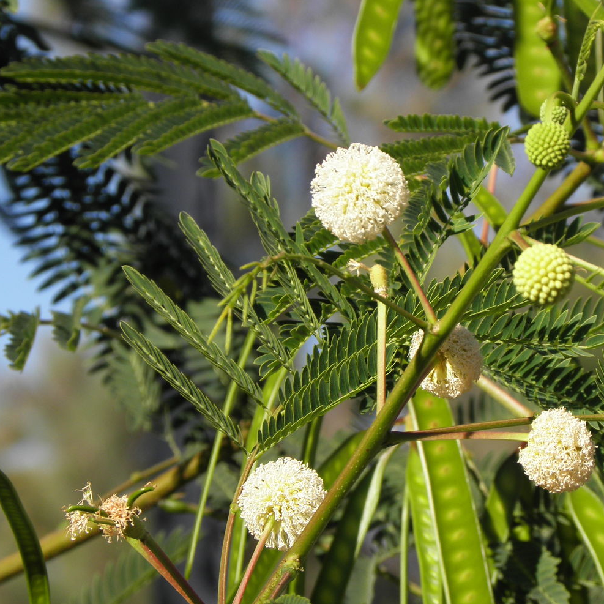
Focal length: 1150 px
Width-wise, the spherical flower head at 358,193 comes in at 0.02 metres.
In camera coordinates, the green stem at 400,395 has a depth of 0.23 metres.
